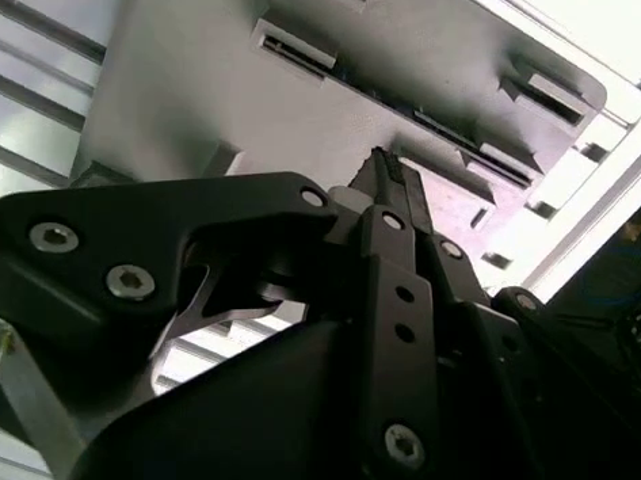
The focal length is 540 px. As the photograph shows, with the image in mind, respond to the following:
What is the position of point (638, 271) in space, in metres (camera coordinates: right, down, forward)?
(0.724, 0.073, 1.181)

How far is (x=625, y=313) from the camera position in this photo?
1.213 meters

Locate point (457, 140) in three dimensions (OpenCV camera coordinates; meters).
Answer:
(0.063, -0.046, 0.241)

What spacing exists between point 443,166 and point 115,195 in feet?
0.666

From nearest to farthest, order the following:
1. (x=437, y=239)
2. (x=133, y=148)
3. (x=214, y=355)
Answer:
(x=437, y=239), (x=133, y=148), (x=214, y=355)

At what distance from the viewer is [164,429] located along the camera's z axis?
0.209ft

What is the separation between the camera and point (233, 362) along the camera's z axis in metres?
0.078

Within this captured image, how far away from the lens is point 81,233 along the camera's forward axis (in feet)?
0.266

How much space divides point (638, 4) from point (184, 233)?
0.233 m

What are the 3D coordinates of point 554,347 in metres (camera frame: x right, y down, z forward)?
(0.049, 0.022, 0.110)

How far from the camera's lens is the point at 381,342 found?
82 mm

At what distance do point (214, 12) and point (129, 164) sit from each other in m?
0.093

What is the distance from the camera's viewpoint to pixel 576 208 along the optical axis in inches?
11.10

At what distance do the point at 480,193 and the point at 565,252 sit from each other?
0.242 feet

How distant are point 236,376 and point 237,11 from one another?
0.663ft

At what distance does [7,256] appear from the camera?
7.3 cm

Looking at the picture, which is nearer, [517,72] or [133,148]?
[517,72]

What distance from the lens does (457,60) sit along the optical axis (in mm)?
238

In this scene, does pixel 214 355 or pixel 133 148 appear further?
pixel 214 355

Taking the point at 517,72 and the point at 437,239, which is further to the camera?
the point at 517,72

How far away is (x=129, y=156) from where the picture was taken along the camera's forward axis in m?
0.281

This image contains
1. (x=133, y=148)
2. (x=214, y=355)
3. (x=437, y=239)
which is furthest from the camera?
(x=214, y=355)

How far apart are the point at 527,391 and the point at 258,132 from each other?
0.207 meters
